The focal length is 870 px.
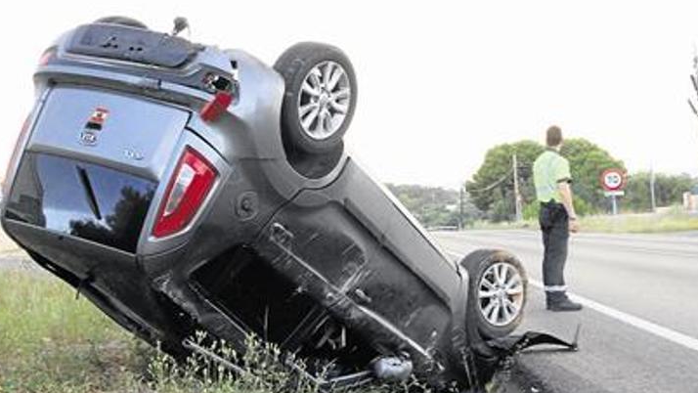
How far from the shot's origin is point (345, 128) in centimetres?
397

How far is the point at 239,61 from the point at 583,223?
51.1 metres

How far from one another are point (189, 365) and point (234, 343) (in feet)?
1.40

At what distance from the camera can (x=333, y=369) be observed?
4.40 metres

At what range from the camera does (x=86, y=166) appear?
3.66m

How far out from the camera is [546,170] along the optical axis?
8.39m

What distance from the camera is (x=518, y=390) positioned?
17.0 ft

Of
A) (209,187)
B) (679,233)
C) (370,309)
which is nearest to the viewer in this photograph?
(209,187)

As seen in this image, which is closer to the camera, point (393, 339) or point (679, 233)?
point (393, 339)

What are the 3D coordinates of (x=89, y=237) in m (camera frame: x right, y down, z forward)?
(-1.09, 0.17, 3.68)

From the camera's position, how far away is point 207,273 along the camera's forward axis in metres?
3.79

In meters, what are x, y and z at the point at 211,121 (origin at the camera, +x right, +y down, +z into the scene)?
(-0.56, -0.30, 3.54)

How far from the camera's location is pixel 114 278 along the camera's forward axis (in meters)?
3.77

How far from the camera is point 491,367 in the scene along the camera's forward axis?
5041 mm

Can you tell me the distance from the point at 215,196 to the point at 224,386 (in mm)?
825

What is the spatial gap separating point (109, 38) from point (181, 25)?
332mm

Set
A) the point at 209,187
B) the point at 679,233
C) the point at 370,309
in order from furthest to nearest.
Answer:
the point at 679,233
the point at 370,309
the point at 209,187

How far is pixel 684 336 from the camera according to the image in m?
6.41

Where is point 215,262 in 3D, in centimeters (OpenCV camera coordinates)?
(-57, 28, 376)

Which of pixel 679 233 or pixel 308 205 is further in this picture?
pixel 679 233

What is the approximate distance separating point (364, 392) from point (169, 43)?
1.93m

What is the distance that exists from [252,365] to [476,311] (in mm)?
1524

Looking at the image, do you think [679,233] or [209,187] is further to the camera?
[679,233]
